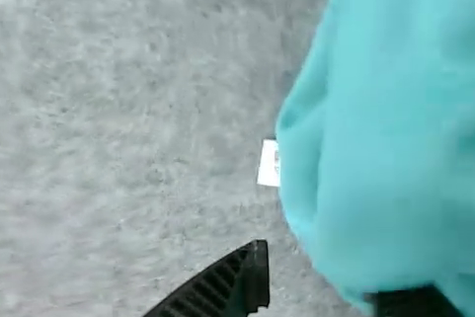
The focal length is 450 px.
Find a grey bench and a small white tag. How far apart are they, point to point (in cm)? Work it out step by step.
Grey bench: pixel (102, 94), depth ≈ 14.1 cm
Small white tag: pixel (270, 163), depth ≈ 14.9 cm
Gap across the image ≈ 5.6 cm
Depth gap = 14.9 − 14.1 = 0.8 cm
Total distance = √(gap across the image² + depth gap²) = √(5.6² + 0.8²) = 5.7 cm
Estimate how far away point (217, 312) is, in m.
0.100
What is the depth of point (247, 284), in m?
0.117
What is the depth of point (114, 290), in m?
0.166
